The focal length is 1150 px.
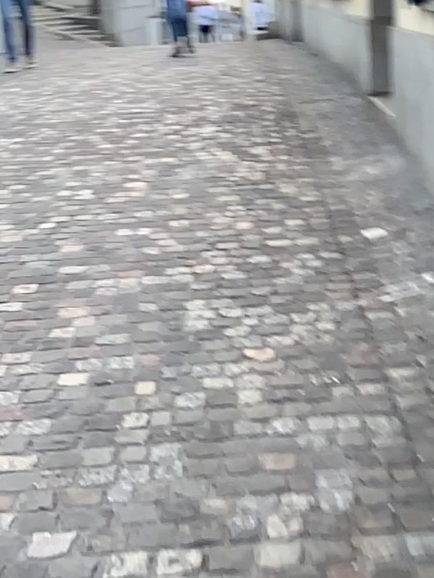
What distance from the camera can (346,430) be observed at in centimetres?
305

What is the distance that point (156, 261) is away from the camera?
457cm

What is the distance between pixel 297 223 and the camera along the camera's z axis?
16.3 feet

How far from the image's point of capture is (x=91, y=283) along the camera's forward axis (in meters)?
4.36

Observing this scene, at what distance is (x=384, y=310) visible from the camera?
3.88 m

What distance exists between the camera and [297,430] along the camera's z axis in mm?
3072

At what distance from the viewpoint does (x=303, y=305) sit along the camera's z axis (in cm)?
399

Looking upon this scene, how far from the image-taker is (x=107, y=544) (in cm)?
261
